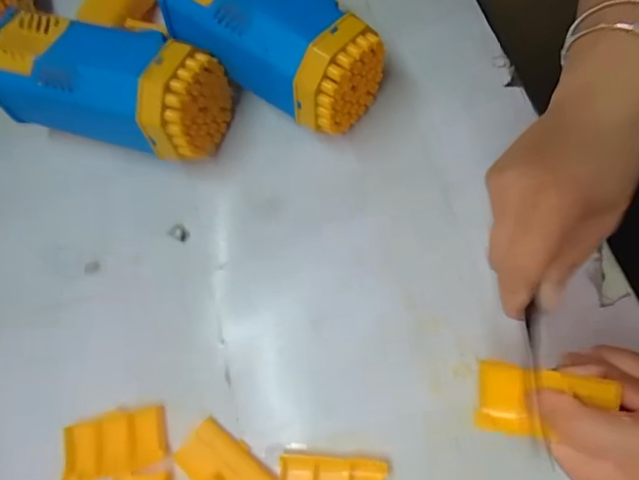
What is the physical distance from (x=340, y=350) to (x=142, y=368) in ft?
0.447

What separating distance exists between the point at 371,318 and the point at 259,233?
0.100 m

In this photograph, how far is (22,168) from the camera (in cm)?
34.5

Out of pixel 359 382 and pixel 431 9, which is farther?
pixel 431 9

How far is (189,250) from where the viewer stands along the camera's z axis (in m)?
0.336

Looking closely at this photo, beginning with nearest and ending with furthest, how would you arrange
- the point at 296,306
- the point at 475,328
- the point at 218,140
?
the point at 475,328, the point at 296,306, the point at 218,140

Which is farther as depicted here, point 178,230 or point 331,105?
point 178,230

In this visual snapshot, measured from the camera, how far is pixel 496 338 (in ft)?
0.918

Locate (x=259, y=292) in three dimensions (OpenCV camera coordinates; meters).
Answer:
(-0.041, 0.037, 0.321)

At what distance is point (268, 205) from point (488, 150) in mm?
166

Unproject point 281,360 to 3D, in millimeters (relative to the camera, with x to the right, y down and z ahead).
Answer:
(-25, 80, 306)

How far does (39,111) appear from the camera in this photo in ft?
1.086

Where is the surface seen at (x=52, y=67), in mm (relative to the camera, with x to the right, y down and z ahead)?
(-171, -111, 304)

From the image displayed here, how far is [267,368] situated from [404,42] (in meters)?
0.271

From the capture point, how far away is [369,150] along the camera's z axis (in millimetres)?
335

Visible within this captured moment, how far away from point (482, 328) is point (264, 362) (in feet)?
0.476

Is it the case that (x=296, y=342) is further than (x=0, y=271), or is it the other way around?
(x=0, y=271)

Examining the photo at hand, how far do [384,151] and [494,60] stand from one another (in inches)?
4.47

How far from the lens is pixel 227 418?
0.990 ft

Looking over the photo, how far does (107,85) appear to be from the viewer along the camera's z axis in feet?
0.963

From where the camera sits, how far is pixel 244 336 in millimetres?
315

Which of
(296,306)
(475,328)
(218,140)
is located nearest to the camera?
(475,328)

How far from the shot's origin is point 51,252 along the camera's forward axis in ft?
1.123
